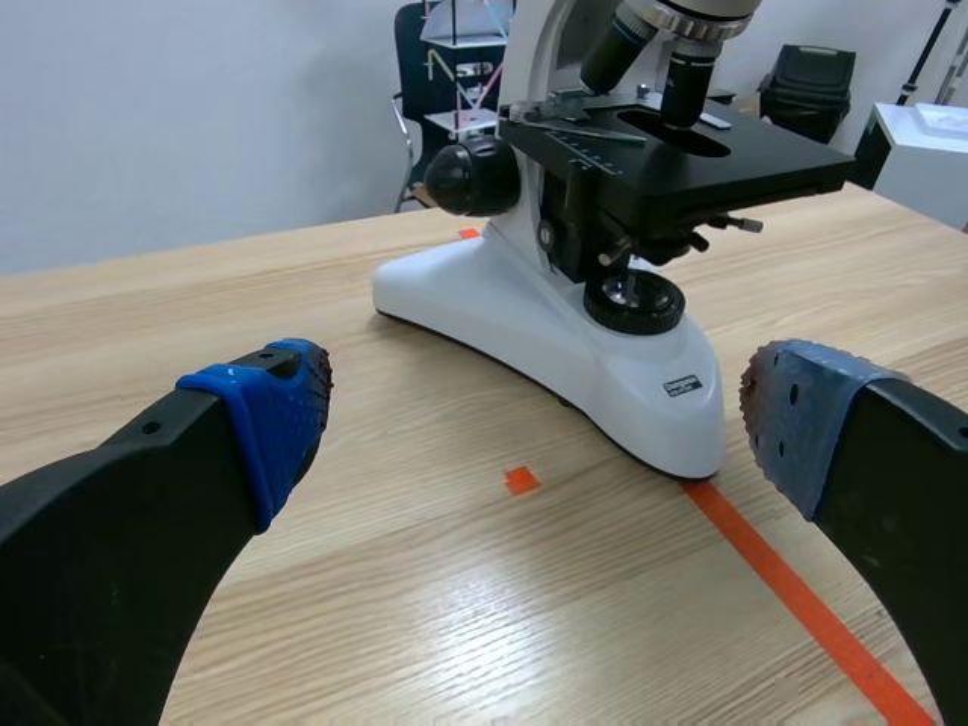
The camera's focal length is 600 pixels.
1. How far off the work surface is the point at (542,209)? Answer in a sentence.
It's 0.113 m up.
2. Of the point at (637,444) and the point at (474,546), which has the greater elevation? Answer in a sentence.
The point at (637,444) is higher.
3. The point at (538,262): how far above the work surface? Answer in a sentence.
Its height is 0.081 m.
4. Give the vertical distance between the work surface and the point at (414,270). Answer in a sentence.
Its height is 0.050 m.
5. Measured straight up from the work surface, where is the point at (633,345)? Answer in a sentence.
Its height is 0.069 m.
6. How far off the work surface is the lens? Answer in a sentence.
The camera is at 0.287 m.
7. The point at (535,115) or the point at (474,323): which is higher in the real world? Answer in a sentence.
The point at (535,115) is higher.
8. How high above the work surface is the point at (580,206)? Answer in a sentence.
Its height is 0.165 m.
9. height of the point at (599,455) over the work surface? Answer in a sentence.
It's 0.000 m up.
